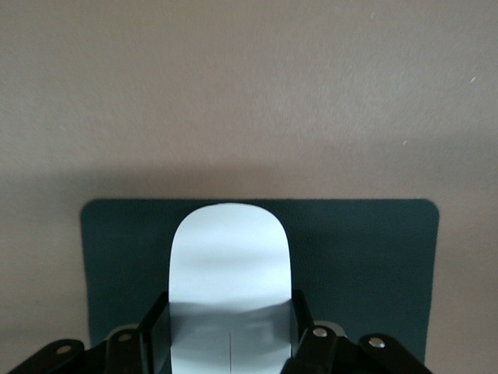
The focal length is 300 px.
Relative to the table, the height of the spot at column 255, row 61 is 0 mm.
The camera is 168 mm above the table.
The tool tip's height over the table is 15 mm.
